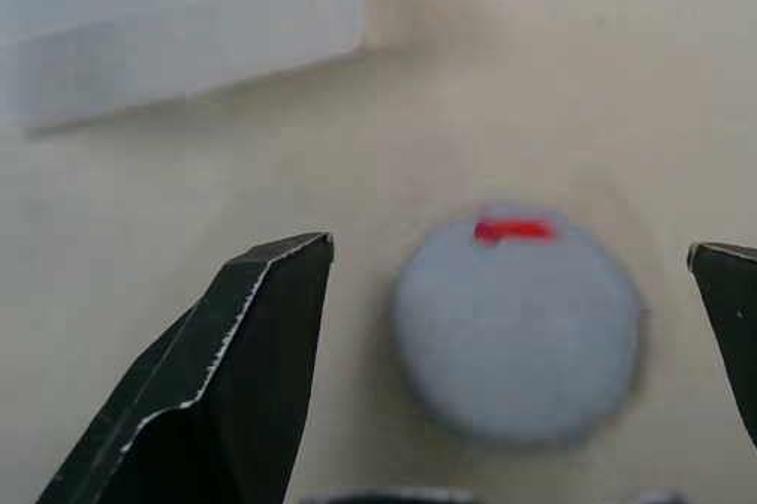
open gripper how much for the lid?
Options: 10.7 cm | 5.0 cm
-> 5.0 cm
